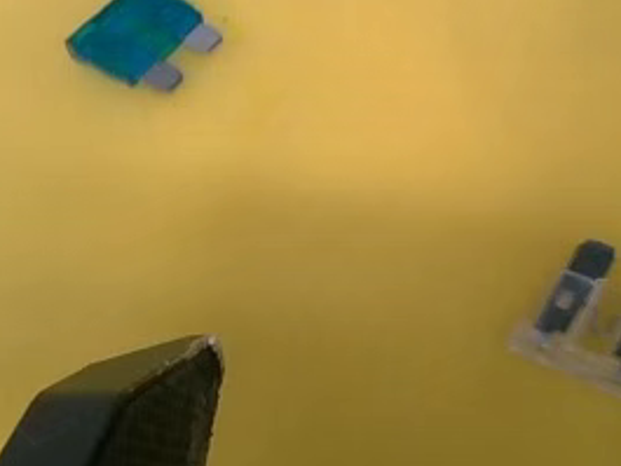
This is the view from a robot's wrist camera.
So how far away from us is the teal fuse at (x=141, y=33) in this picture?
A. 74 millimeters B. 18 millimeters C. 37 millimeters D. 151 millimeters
D

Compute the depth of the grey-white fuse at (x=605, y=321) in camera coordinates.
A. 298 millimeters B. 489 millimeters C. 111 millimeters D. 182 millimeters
C

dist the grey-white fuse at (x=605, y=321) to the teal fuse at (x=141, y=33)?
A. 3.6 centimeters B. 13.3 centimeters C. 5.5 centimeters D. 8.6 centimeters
D

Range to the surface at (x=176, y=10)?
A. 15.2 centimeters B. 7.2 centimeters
A

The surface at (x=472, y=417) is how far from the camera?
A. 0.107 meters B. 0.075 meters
A

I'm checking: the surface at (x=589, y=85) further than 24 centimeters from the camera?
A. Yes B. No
B

